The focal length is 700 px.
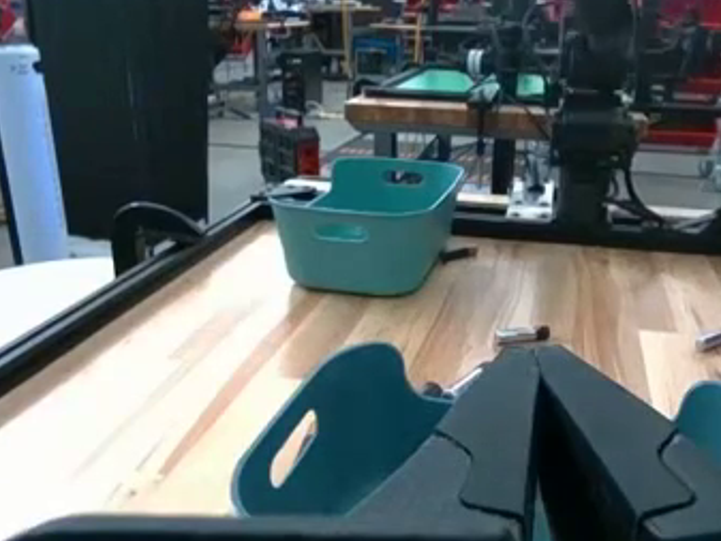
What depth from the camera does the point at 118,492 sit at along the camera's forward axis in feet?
1.278

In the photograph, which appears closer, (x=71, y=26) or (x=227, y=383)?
(x=227, y=383)

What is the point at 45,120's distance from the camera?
2541mm

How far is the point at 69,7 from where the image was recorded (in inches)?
114.22

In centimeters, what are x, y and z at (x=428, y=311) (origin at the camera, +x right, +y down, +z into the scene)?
(6.0, 3.4, 58.8)

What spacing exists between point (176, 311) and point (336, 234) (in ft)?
0.474

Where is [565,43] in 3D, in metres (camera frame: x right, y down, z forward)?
(0.212, -0.235, 0.687)

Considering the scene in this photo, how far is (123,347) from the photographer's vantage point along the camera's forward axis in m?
0.542

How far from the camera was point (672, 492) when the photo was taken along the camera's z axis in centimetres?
5.9

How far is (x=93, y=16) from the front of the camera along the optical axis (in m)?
2.893

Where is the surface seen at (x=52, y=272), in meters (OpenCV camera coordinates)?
(-0.501, 0.003, 1.247)

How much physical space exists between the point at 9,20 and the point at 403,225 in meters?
3.935

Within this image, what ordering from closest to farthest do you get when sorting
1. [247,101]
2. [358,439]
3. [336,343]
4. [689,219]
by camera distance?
[358,439] → [336,343] → [689,219] → [247,101]

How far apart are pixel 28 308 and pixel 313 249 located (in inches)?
26.36

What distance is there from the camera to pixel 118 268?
0.754m

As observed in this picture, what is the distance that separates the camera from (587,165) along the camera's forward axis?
2.343 feet

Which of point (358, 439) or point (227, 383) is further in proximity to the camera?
point (227, 383)

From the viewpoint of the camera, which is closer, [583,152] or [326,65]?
[583,152]

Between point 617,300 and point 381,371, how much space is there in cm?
33.4

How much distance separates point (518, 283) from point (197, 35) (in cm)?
306.0

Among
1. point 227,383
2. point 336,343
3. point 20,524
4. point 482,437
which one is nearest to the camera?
point 482,437

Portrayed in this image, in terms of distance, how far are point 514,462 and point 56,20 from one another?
326.0 centimetres

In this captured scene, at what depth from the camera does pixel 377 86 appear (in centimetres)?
211.4
